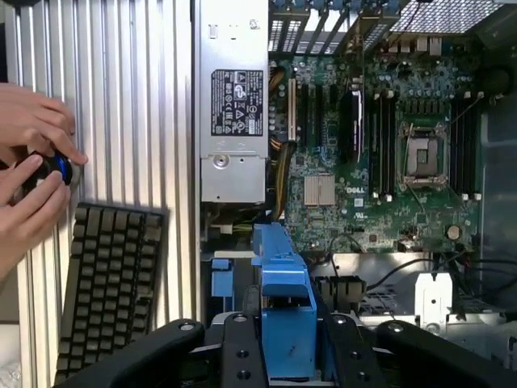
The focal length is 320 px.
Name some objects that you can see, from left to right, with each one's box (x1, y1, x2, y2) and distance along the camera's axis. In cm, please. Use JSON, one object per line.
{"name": "black keyboard", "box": [55, 204, 163, 384], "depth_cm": 44.5}
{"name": "green motherboard", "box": [270, 53, 480, 252], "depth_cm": 45.8}
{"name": "silver heatsink", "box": [305, 175, 335, 206], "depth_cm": 46.0}

